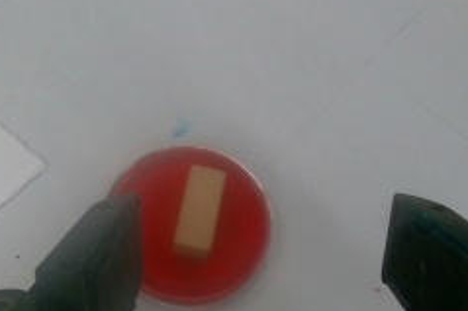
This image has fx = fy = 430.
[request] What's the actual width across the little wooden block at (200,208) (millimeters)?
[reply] 15 millimeters
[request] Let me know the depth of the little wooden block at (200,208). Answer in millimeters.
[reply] 174 millimeters
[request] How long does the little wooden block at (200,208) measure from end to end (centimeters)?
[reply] 3.8 centimeters
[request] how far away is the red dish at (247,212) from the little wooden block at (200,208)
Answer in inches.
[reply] 1.4 inches
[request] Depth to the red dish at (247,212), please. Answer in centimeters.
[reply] 20.2 centimeters
